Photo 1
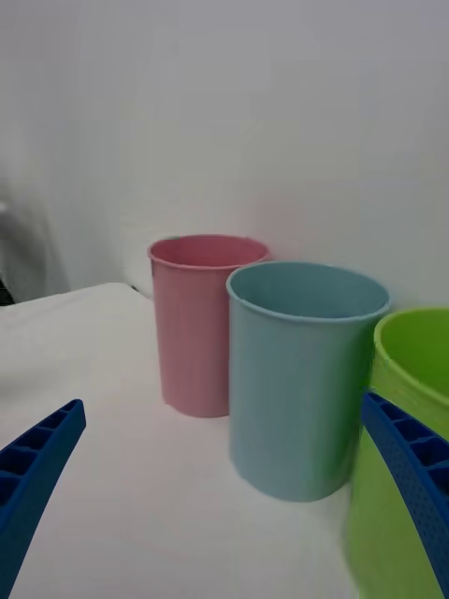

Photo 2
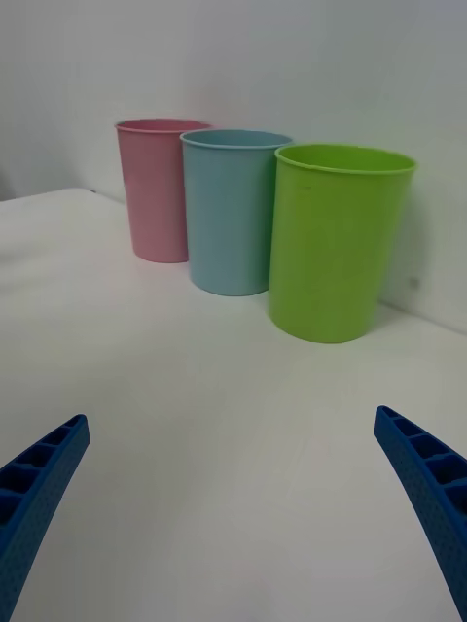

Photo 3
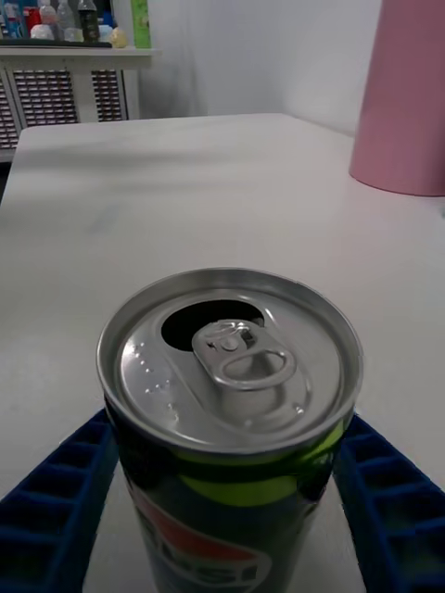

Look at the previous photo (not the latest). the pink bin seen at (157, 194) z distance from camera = 62.2cm
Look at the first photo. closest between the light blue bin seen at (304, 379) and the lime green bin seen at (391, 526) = The lime green bin
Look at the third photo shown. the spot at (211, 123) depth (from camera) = 78.6cm
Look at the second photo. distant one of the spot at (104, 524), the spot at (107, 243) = The spot at (107, 243)
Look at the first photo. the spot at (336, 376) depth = 32.7cm
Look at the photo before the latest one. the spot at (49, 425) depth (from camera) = 37.7cm
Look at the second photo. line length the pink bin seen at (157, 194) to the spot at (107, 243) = 19.4cm
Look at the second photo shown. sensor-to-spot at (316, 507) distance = 31.4cm
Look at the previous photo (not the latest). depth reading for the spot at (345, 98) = 51.8cm
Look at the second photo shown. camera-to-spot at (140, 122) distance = 69.3cm
